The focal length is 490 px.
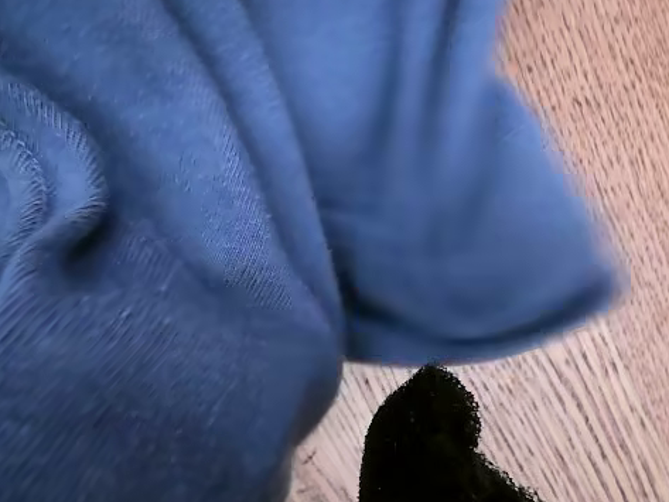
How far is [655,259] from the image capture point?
135mm

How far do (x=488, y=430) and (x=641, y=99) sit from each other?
102 millimetres

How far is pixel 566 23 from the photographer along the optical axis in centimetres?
12.6

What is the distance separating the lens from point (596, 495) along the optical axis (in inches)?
5.61

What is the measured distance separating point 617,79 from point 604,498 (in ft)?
0.391

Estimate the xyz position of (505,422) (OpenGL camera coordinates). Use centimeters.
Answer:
(4.8, -4.7, -13.7)

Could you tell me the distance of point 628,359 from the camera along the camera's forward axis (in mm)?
138

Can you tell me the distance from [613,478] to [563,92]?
111 mm

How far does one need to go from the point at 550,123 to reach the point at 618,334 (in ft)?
0.205

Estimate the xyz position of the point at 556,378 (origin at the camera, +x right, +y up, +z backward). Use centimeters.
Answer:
(6.2, -3.6, -13.7)

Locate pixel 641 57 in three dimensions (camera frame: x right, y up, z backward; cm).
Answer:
(8.5, 5.4, -12.9)

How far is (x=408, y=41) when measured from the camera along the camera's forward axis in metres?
0.109

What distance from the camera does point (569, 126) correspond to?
0.424ft

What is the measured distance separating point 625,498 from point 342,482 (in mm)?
83

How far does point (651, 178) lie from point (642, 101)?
2.2 centimetres

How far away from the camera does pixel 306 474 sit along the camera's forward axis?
0.135 metres

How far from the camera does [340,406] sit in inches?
5.32

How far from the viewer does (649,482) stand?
143 mm
